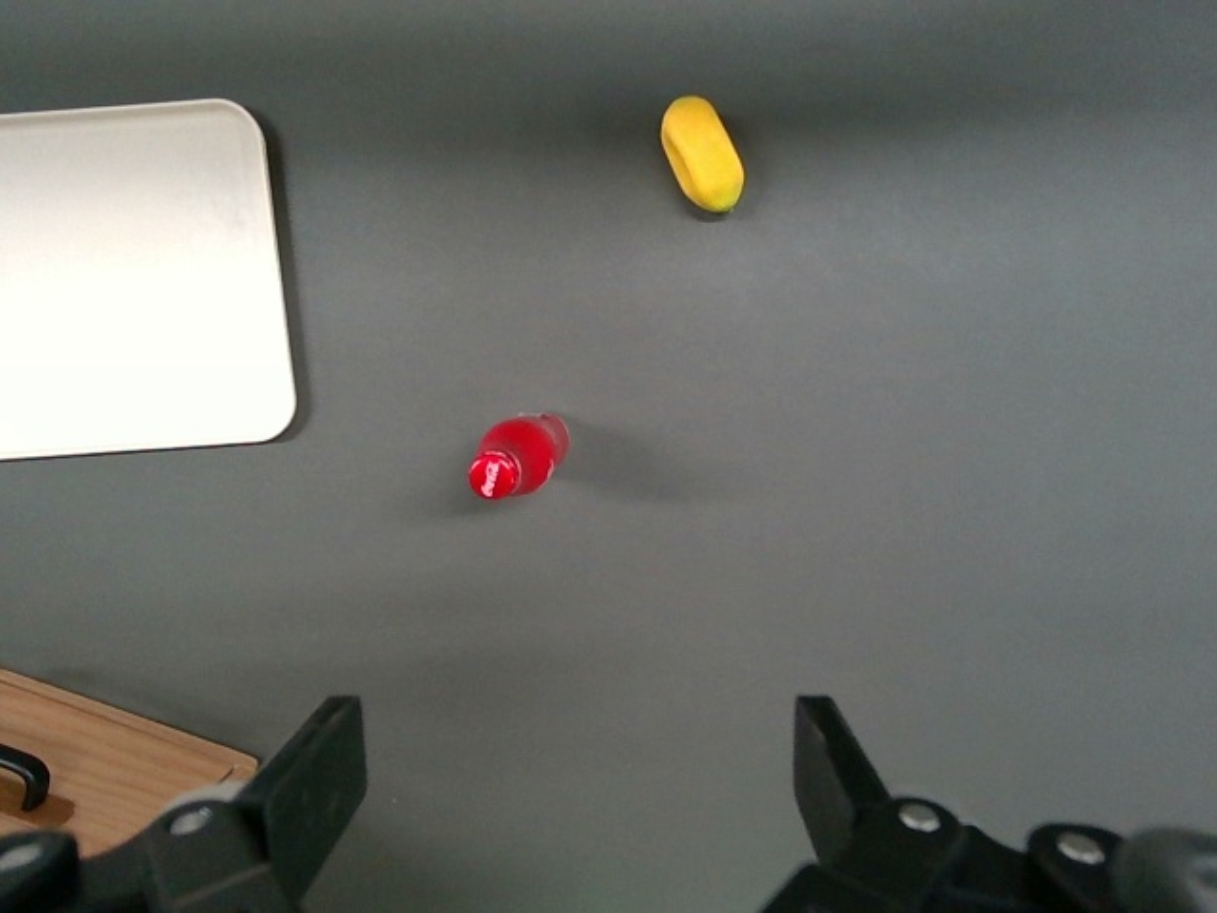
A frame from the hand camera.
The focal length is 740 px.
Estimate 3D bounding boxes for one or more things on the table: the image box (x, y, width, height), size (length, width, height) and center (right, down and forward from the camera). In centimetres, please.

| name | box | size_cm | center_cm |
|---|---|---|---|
| red bottle | [468, 415, 101, 85] | [5.2, 4.3, 16.1] | [-5.8, -0.5, 52.1] |
| yellow mango | [660, 95, 84, 118] | [8.3, 4.2, 6.2] | [6.7, -22.0, 54.1] |

